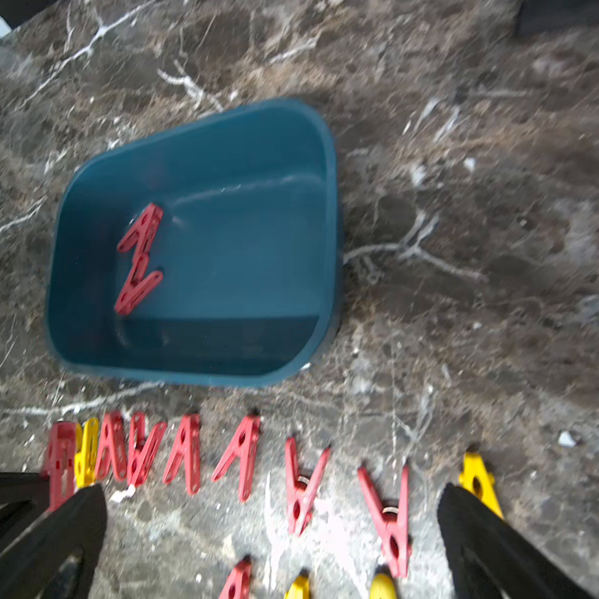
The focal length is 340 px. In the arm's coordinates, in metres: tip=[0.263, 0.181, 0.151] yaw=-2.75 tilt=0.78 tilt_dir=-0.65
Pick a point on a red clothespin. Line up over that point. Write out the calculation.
Red clothespin: at (299, 491)
Spot straight below the gripper: (368, 431)
Gap right in the picture ≈ -0.045 m
Gap up in the picture ≈ -0.038 m
Picture right, in the arm's axes = (cos(yaw), sin(yaw)) = (cos(-2.75), sin(-2.75)) = (-0.924, -0.382)
Picture up, in the arm's axes = (-sin(yaw), cos(yaw)) = (0.382, -0.924)
Move = gap right × picture right + gap up × picture up = -0.045 × (-0.924, -0.382) + (-0.038) × (0.382, -0.924) = (0.027, 0.052) m
New position = tip + move = (0.263, 0.181) + (0.027, 0.052) = (0.290, 0.233) m
Length of the move = √(0.027² + 0.052²) = 0.059 m
Already lined up (within 0.02 m)? 0.059 ≥ 0.02, so no
